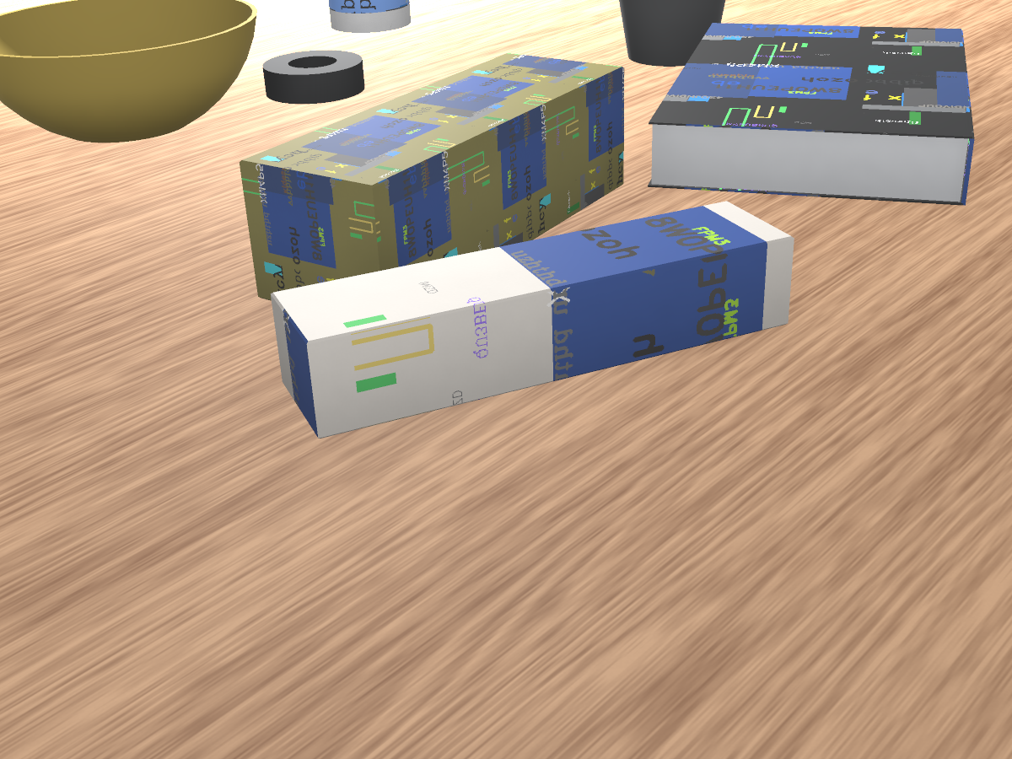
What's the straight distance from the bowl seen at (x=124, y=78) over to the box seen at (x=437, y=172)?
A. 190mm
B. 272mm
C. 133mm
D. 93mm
B. 272mm
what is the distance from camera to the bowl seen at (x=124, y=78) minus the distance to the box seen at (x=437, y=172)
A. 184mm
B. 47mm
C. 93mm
A. 184mm
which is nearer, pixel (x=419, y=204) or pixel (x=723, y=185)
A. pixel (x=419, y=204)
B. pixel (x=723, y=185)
A. pixel (x=419, y=204)
